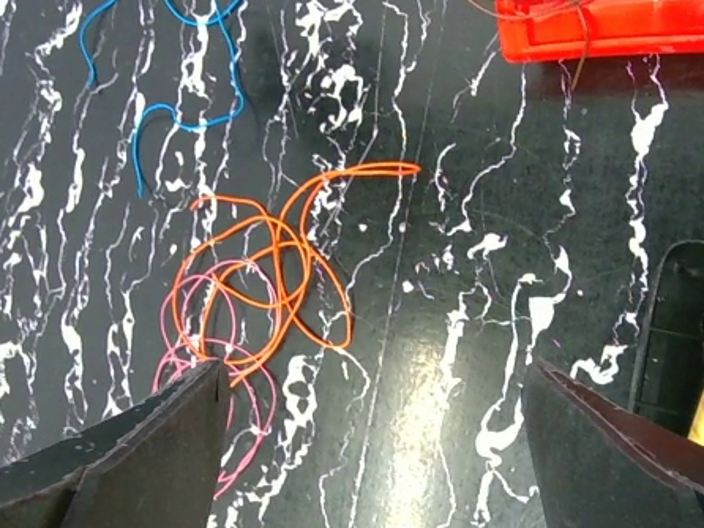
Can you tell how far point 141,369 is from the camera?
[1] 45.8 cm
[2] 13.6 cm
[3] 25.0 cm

1

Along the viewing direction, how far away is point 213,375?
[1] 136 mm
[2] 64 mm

1

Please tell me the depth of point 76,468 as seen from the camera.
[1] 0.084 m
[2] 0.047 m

1

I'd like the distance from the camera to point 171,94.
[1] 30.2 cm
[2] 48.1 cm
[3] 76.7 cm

2

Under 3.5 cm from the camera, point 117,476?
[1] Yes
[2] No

2

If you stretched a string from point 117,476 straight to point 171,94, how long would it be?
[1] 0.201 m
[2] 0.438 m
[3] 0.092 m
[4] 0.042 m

2

